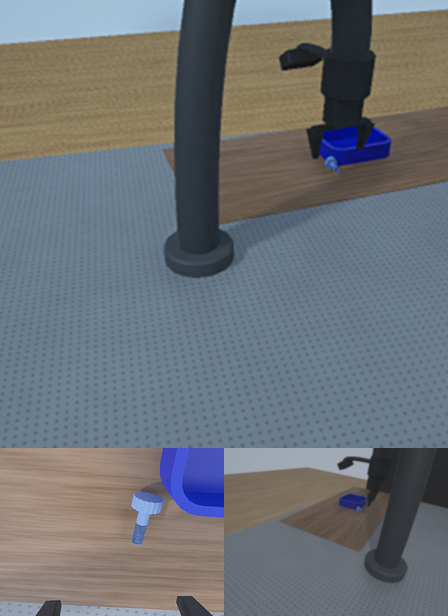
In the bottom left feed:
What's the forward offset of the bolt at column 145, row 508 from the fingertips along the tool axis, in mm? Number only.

32

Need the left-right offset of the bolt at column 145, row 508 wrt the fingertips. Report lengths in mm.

17 to the right

